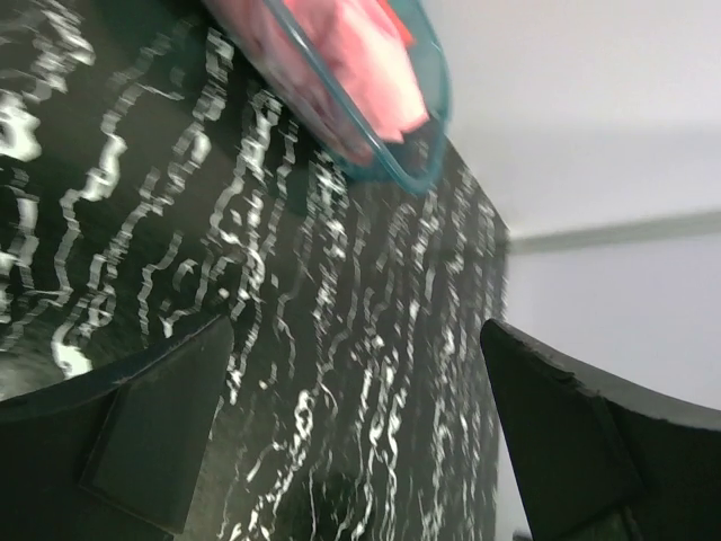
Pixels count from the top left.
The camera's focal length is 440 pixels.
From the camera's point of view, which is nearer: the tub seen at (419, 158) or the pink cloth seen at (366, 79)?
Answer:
The closer one is the pink cloth.
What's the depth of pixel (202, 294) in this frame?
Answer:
That's 34.9 centimeters.
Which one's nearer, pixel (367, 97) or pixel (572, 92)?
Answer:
The nearer one is pixel (367, 97).
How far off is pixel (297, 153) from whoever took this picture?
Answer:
I'd say 45.7 centimeters.
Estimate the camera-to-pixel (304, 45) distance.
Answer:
Somewhere near 35.0 centimeters.
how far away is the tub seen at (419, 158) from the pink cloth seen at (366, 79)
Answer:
Roughly 16.4 centimeters in a straight line.
